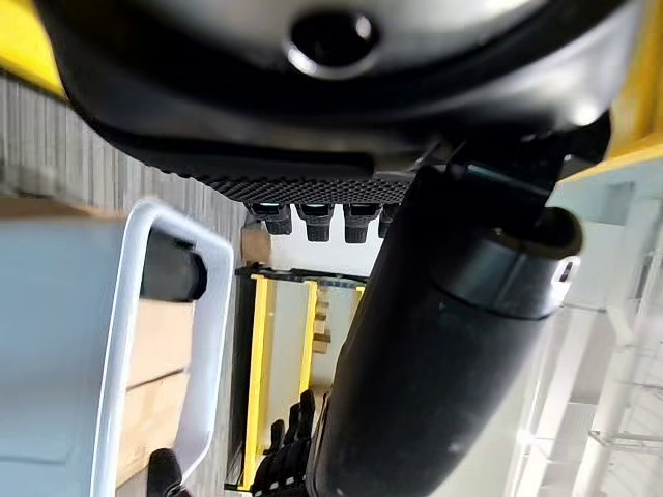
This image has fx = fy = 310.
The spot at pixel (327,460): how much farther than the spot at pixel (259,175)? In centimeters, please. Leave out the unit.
2.7
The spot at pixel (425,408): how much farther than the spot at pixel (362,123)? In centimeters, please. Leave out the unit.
2.0
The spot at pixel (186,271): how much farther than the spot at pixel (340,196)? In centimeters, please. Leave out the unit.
56.8
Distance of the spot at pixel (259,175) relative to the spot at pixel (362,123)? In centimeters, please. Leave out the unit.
2.5
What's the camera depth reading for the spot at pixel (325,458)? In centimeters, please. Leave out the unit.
9.0
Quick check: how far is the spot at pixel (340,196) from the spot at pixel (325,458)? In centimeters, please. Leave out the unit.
7.6
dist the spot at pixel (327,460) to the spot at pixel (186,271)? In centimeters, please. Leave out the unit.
66.0
